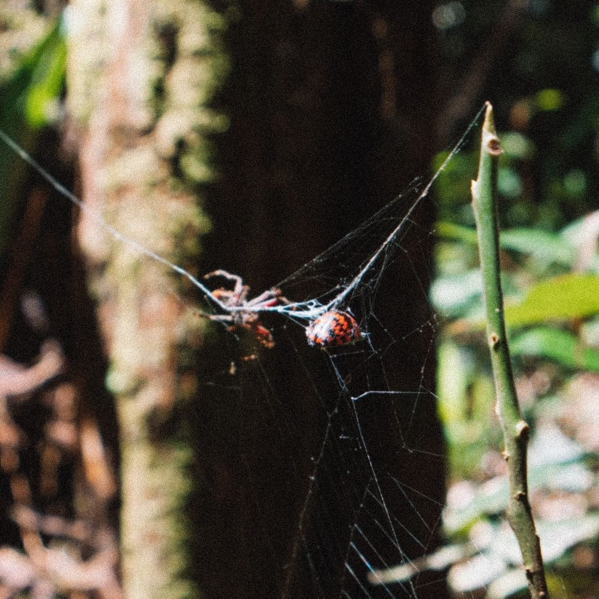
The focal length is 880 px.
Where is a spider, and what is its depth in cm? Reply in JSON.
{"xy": [244, 307], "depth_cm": 13.5}
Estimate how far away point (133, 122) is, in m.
0.148
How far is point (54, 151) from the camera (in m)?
0.192
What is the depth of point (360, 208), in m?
0.152
